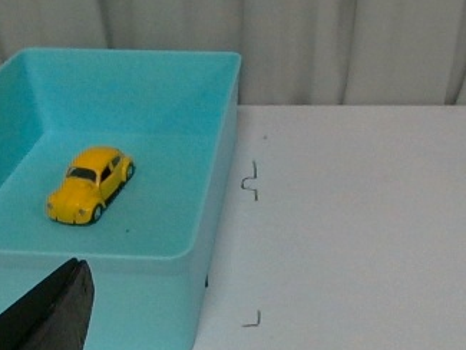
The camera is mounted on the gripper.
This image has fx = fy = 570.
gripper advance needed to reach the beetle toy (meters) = 0.335
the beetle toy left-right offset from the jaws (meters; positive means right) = -0.158
